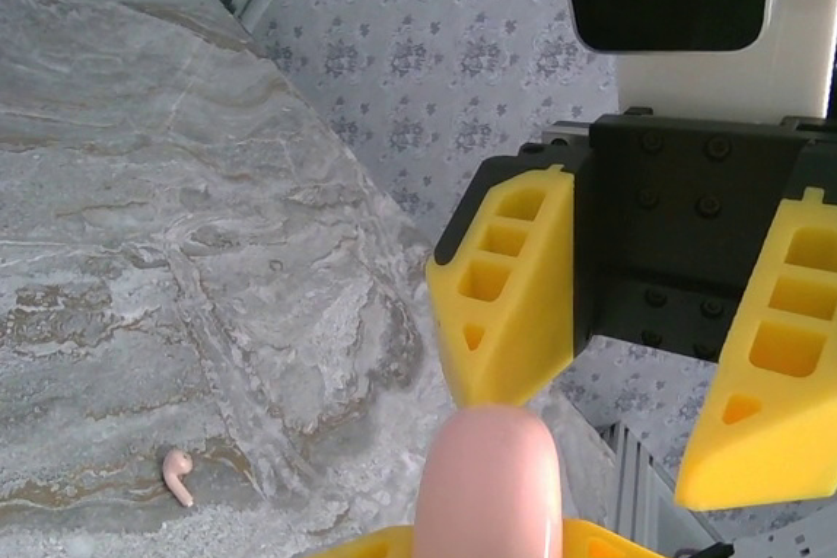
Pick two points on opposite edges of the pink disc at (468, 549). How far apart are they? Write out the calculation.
Physical size ≈ 1.9 cm
Endpoints: (413, 549), (562, 549)
Size in the image = 562 - 413 = 149 px
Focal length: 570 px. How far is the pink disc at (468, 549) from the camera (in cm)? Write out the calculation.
Depth = focal length × physical size / size in the image = 570 × 1.9 / 149 = 7.3 cm
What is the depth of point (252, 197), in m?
0.49
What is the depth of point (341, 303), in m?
0.51
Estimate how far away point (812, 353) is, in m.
0.10
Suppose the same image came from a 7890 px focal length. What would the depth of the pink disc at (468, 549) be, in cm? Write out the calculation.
Depth = focal length × physical size / size in the image = 7890 × 1.9 / 149 = 100.6 cm
